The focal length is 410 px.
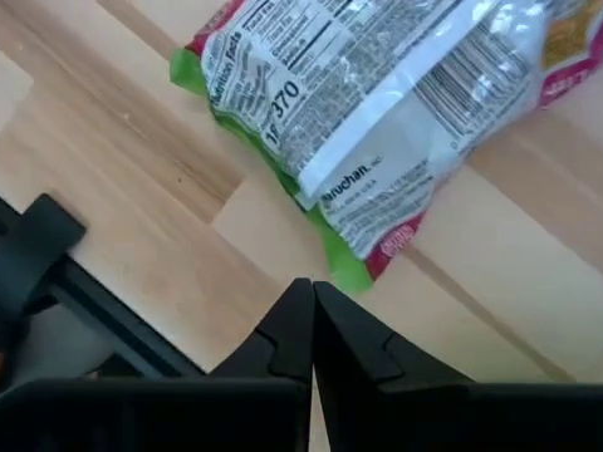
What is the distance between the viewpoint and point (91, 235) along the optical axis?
179mm

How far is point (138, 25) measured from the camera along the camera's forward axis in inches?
6.55

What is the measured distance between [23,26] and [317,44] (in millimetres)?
138

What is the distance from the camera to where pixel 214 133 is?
0.558 ft

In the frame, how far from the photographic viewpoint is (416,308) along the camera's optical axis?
0.17m

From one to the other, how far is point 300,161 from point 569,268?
0.390ft

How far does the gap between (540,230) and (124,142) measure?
176mm

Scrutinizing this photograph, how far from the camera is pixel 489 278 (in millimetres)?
171

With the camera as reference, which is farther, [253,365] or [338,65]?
[338,65]

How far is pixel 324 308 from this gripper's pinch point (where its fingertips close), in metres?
0.03

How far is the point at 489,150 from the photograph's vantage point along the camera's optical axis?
0.16m

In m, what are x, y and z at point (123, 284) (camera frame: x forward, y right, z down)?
(0.181, -0.081, 0.027)

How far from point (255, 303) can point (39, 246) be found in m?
0.10

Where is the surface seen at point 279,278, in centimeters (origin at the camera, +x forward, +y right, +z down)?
(17.6, -1.0, 2.3)

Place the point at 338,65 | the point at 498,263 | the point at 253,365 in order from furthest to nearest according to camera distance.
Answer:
the point at 498,263
the point at 338,65
the point at 253,365

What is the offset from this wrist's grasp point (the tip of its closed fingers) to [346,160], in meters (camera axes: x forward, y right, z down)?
(0.021, 0.010, -0.040)

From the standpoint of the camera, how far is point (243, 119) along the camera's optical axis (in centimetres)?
14.4

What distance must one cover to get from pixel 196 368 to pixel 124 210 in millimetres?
79

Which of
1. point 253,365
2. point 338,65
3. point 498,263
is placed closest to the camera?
point 253,365

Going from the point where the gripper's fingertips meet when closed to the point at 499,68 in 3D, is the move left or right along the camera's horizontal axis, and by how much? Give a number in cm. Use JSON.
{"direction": "right", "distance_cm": 5.4}

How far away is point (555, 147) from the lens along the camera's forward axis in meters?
0.16

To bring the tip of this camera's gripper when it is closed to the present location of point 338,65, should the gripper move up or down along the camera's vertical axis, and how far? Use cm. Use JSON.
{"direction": "up", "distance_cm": 6.7}

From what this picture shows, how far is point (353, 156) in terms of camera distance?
0.13 meters

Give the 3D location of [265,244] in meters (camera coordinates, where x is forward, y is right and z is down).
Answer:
(0.175, -0.016, 0.008)

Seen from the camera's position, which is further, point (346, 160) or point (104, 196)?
point (104, 196)

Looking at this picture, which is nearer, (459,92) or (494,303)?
(459,92)
